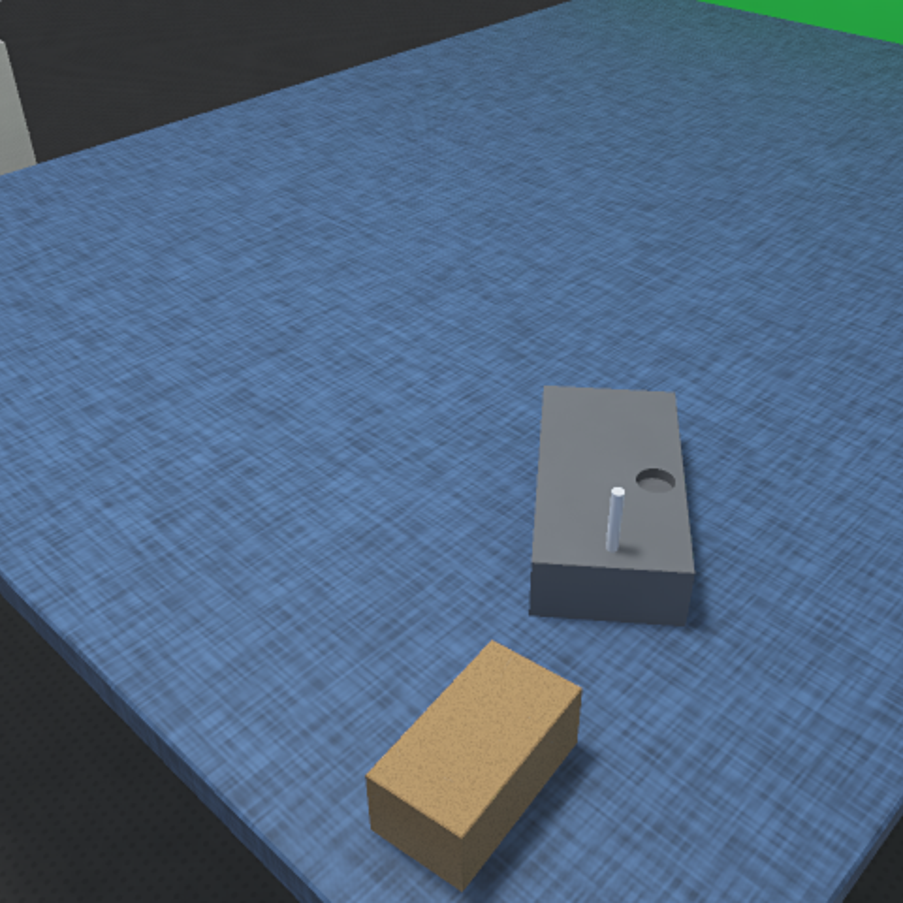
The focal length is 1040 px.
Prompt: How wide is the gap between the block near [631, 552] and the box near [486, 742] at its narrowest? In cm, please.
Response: 6.3 cm

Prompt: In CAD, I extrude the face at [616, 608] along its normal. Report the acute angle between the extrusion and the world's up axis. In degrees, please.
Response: 90°

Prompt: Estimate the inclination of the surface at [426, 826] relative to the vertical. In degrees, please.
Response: 1°

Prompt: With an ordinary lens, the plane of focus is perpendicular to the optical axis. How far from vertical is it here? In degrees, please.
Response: 38°

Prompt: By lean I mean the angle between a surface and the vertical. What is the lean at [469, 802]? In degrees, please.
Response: 90°

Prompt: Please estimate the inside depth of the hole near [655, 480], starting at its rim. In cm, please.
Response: 0.8 cm

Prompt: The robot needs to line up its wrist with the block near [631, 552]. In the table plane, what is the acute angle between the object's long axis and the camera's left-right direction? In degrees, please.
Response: 84°

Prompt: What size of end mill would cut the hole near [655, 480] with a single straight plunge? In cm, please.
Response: 2.4 cm

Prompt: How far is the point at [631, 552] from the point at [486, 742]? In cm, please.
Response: 15.6 cm

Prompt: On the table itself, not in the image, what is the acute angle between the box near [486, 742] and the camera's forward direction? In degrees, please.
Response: 37°

